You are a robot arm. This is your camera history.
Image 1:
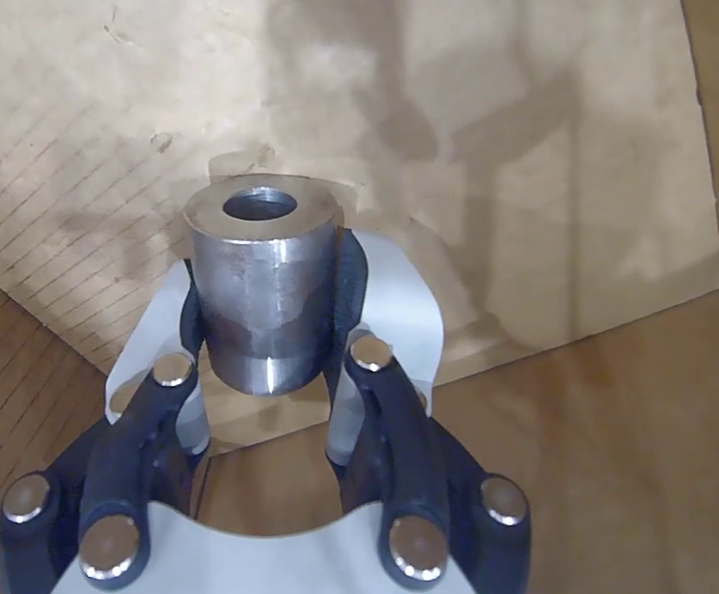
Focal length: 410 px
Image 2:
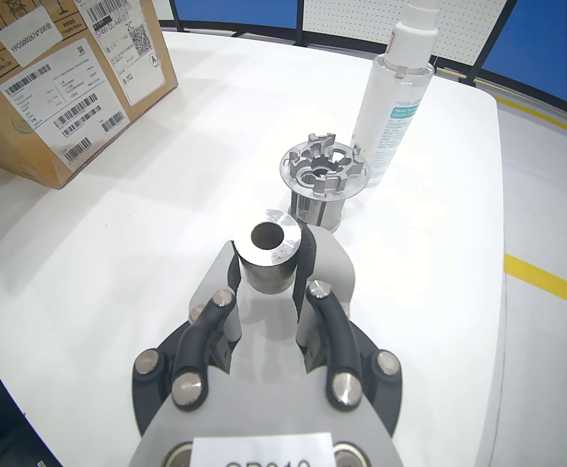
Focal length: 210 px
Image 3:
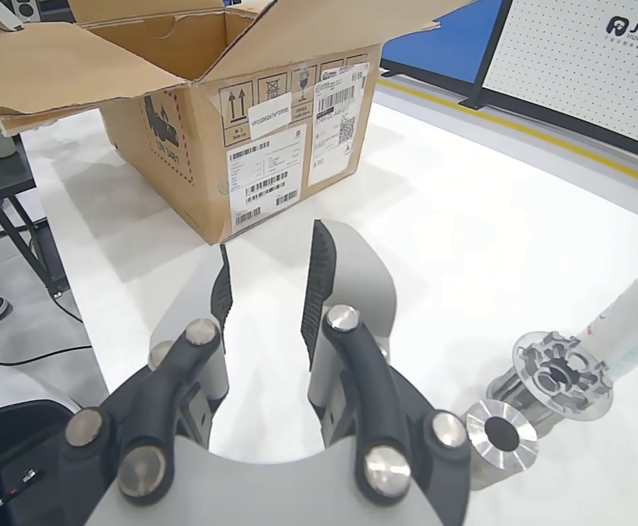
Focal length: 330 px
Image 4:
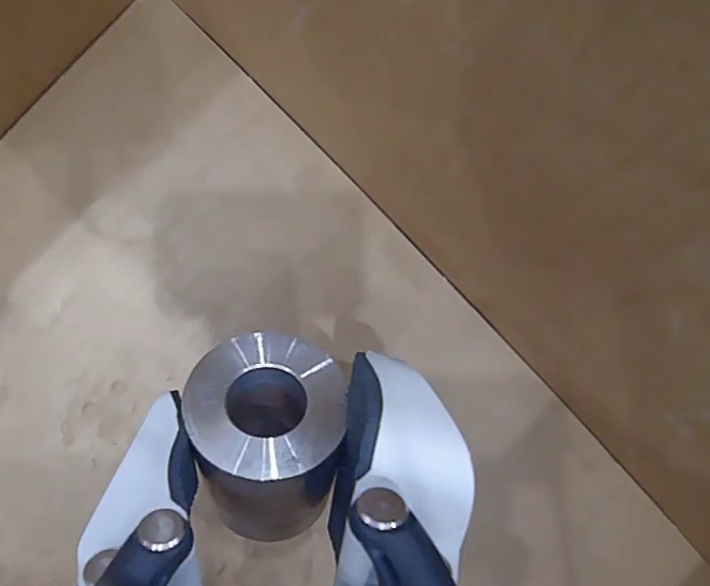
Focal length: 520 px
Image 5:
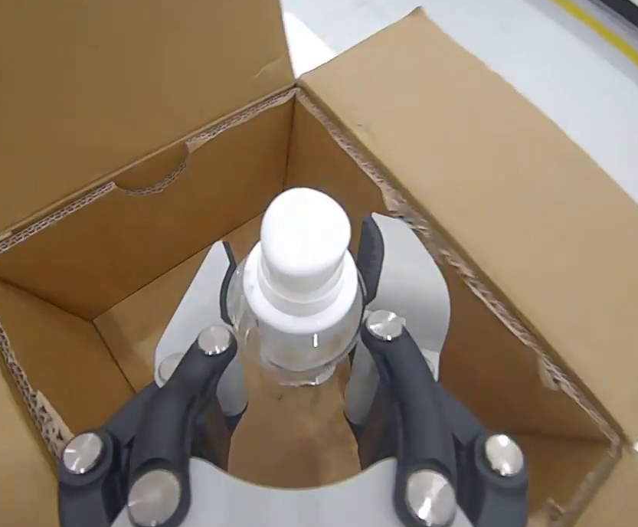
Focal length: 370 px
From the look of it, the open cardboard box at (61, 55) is 156 millimeters from the camera.
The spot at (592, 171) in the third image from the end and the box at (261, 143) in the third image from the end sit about 2090 millimeters from each other.
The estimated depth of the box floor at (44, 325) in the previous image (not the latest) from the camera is 163 millimeters.
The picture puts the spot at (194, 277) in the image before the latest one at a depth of 170 millimeters.
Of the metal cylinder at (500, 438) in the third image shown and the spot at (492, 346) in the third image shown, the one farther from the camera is the spot at (492, 346) in the third image shown.
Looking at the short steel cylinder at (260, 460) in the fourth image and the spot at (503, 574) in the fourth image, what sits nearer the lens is the short steel cylinder at (260, 460) in the fourth image.
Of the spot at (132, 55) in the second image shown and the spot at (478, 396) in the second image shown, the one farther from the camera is the spot at (132, 55) in the second image shown.
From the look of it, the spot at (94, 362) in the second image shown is 133 millimeters from the camera.
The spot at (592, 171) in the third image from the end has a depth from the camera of 1731 millimeters.
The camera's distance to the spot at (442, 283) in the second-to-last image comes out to 178 millimeters.
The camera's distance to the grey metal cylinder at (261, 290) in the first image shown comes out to 93 millimeters.
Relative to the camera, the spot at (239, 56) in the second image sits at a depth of 359 millimeters.
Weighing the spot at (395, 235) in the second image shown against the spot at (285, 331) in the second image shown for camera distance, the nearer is the spot at (285, 331) in the second image shown.
